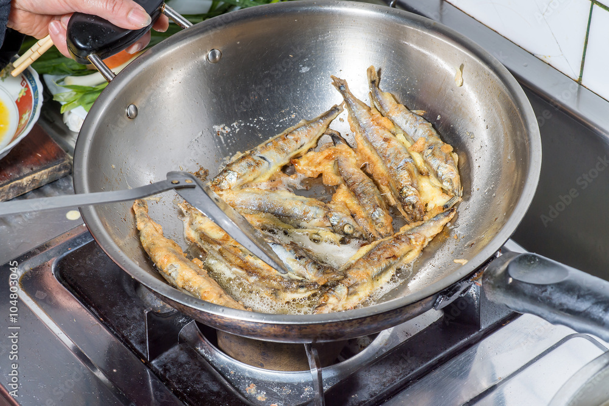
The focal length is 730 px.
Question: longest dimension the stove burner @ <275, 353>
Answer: Roughly 9.6 centimetres.

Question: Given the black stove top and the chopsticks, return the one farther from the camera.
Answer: The chopsticks.

